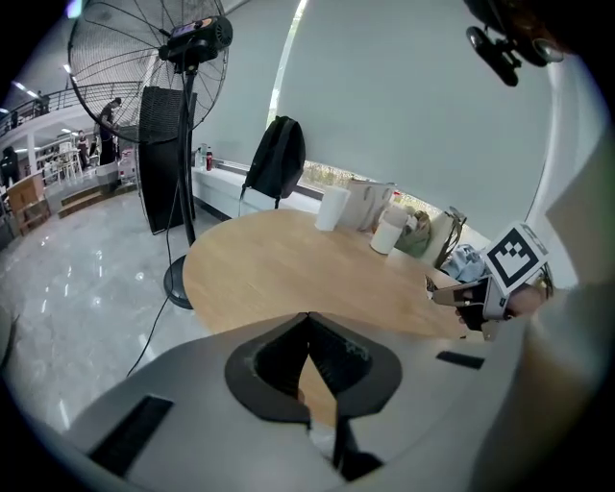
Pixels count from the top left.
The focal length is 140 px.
point-to-point distance the spot at pixel [321, 274]–the black backpack @ [280, 159] (centimeters) = 66.8
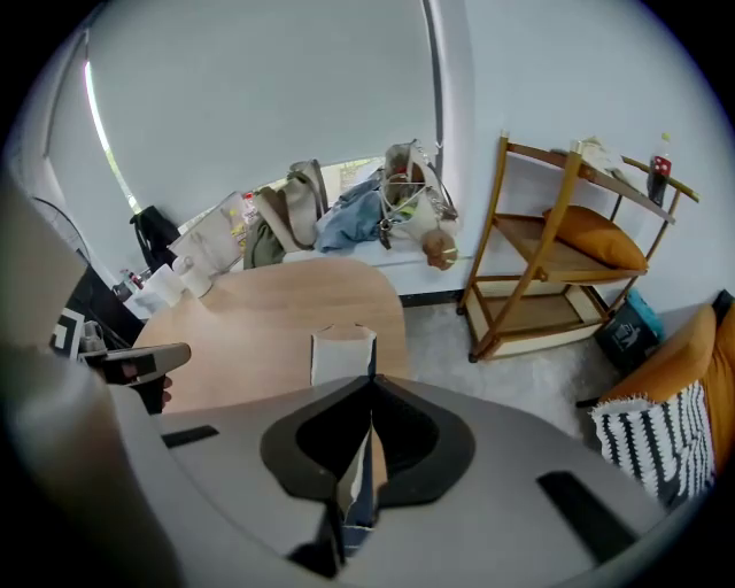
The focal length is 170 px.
point-to-point distance the spot at pixel [461, 320]–the spot at pixel [287, 185] (centimeters) = 85.5
